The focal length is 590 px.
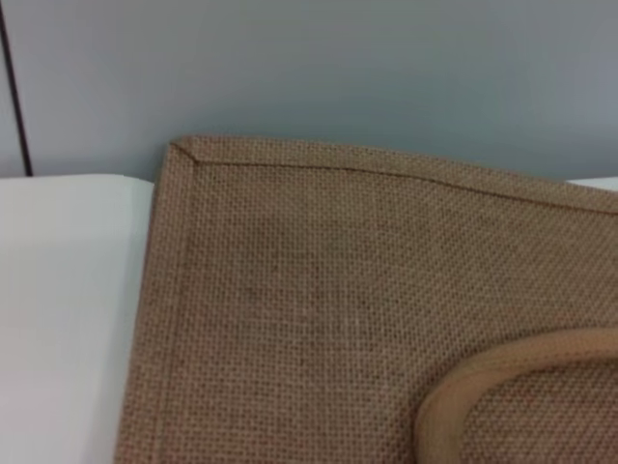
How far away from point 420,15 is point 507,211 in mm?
97

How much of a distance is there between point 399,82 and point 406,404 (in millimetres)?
144

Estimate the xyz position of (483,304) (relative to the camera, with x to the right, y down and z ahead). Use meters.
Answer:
(0.073, 0.028, 0.238)

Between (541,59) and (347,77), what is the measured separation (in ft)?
0.30

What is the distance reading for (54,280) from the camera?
0.23 meters

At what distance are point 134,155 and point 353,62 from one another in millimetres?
106

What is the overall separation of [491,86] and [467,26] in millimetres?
37

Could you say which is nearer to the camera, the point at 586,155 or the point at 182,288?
the point at 182,288

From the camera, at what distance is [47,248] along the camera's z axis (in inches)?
9.35

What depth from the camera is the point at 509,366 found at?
218 millimetres

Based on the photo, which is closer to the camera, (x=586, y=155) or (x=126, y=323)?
(x=126, y=323)

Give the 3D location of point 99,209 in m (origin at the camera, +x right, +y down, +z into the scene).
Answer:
(-0.087, -0.011, 0.255)

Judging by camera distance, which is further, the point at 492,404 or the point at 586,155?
the point at 586,155

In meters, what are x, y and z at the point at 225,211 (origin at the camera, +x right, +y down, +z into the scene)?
(-0.032, -0.010, 0.243)

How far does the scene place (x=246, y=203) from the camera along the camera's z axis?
247mm

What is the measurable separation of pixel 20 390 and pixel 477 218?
7.75 inches

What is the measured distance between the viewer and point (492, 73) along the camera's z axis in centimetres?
27.5

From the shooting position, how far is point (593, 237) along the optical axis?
277mm

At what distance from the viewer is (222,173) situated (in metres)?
0.26

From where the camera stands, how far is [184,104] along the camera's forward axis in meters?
0.25

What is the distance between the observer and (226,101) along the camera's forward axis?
0.26 meters
